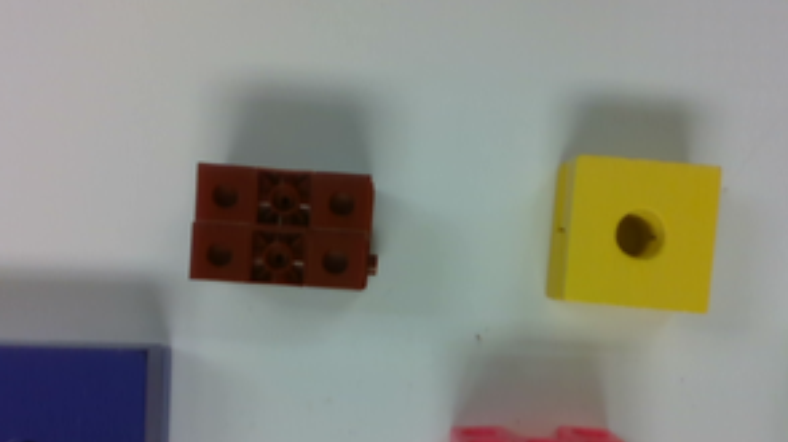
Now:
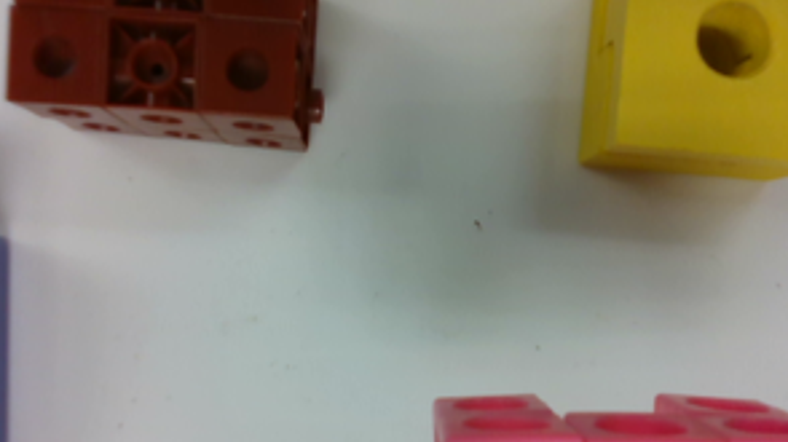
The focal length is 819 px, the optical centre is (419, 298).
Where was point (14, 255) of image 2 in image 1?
[175, 359]
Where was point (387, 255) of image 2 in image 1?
[417, 358]
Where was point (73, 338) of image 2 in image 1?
[212, 412]
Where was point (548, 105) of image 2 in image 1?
[525, 259]
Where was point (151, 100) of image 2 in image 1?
[275, 278]
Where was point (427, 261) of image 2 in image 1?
[444, 362]
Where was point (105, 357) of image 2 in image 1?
[233, 424]
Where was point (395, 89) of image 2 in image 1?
[424, 249]
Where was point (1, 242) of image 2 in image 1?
[168, 350]
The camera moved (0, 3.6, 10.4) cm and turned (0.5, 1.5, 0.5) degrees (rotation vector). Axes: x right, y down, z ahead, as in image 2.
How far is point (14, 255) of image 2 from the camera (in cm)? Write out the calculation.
Same point in image 1: (175, 359)
Lens distortion: small
Corrected for the turn = (175, 359) rotated by (-0.5, -1.5, -0.5) degrees = (152, 369)
Shift in x = 152 - 14 = 138 px
Pixels from centre = 152 - 419 = -267 px
Depth = (focal length × move right - pixels from centre × move ahead) / shift = (819 × 0 - (-267) × 10.4) / 138 = (0 - (-2776.8)) / 138 = 2776.8 / 138 = 20.1 cm
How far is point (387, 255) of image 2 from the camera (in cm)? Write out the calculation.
Same point in image 1: (417, 358)
Lens distortion: small
Corrected for the turn = (417, 358) rotated by (-0.5, -1.5, -0.5) degrees = (396, 365)
Shift in y = 365 - 255 = 110 px
Pixels from centre = 365 - 298 = 67 px
Depth = (focal length × move down - pixels from centre × move ahead) / shift = (819 × 3.6 - 67 × 10.4) / 110 = (2948.4 - 696.8) / 110 = 2251.6 / 110 = 20.5 cm
